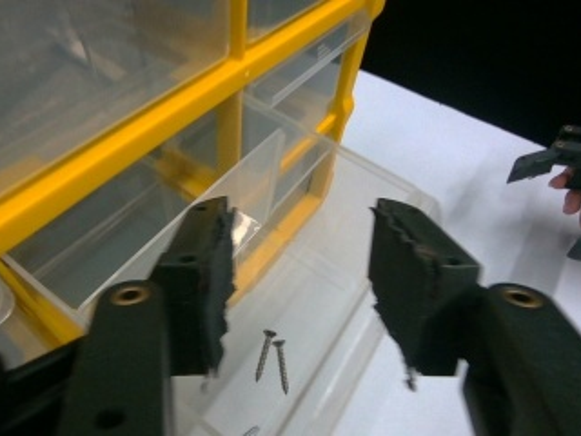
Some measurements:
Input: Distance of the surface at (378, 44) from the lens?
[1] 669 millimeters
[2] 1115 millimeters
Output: 1
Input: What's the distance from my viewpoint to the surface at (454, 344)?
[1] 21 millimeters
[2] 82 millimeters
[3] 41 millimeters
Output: 2
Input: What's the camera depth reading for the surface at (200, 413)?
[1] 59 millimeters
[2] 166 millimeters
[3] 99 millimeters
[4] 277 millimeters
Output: 4
